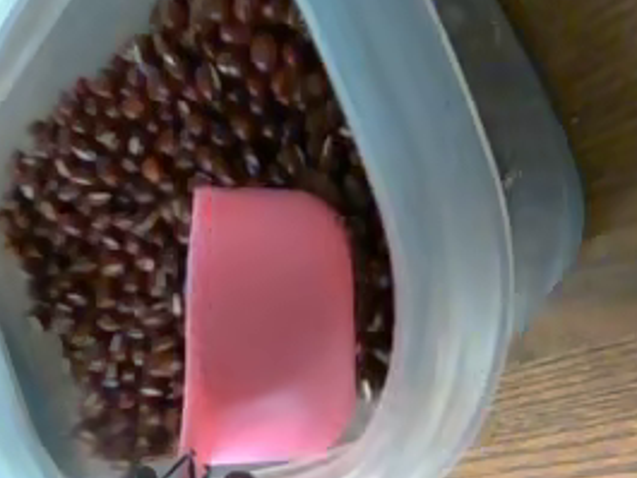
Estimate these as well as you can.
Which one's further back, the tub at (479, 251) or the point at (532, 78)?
The point at (532, 78).
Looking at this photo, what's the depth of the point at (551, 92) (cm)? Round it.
About 16 cm.
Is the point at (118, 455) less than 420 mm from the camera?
Yes.
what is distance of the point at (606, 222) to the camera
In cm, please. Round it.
About 16 cm.
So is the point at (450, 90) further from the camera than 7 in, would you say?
No.
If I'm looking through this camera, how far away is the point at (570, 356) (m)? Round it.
About 0.17 m.
